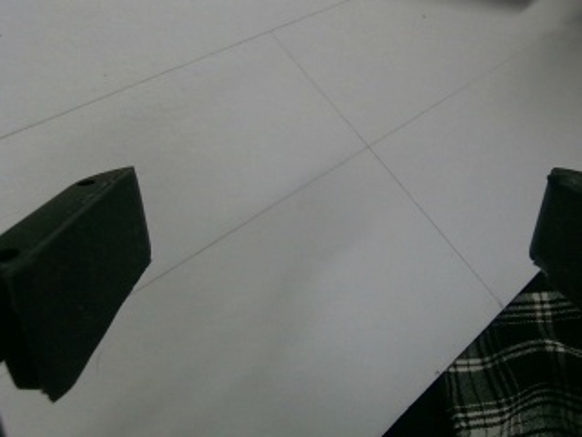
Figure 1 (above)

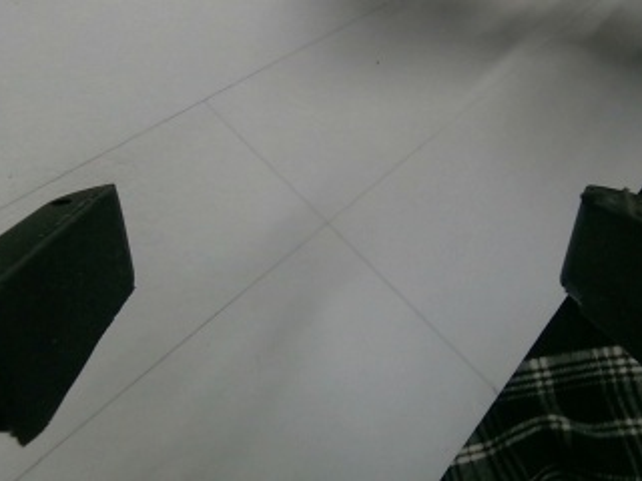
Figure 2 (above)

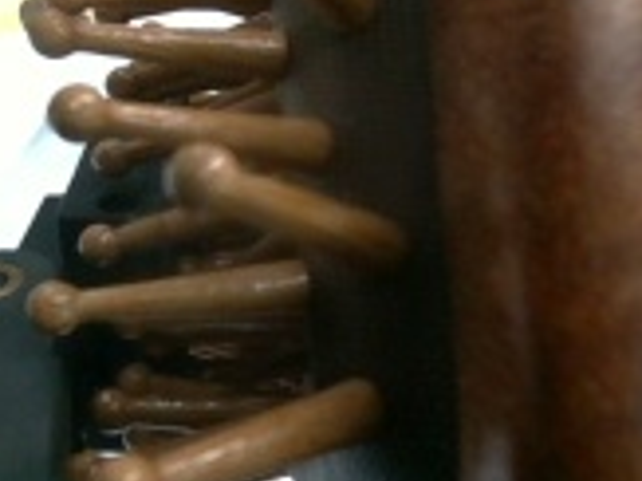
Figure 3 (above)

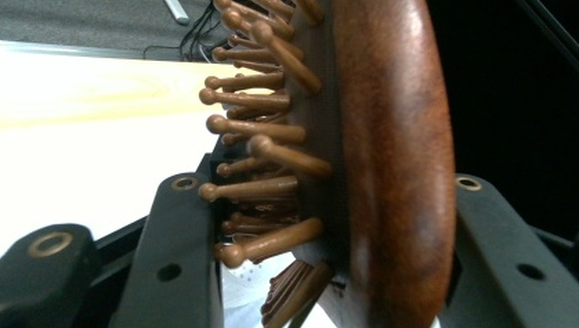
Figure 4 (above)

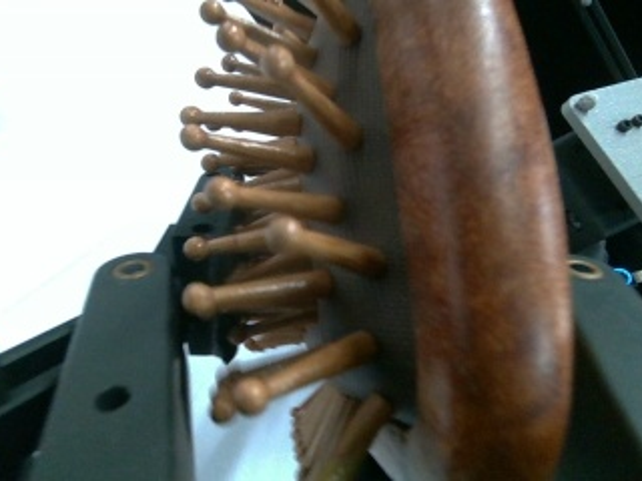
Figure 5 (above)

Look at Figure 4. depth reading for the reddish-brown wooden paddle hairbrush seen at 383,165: 52 millimeters
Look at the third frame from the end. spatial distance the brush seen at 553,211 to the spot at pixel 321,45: 37 millimeters
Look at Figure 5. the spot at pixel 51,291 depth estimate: 196 millimeters
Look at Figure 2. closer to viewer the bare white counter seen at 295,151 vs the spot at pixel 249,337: the spot at pixel 249,337
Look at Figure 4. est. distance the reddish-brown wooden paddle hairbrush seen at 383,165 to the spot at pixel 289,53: 41 millimeters
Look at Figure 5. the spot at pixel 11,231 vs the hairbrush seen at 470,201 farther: the spot at pixel 11,231
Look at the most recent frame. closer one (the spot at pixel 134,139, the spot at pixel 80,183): the spot at pixel 80,183
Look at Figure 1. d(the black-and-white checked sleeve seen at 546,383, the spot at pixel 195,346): 201 millimeters
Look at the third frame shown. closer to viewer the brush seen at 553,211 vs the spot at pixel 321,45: the brush seen at 553,211
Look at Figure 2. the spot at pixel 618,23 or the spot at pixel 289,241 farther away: the spot at pixel 618,23
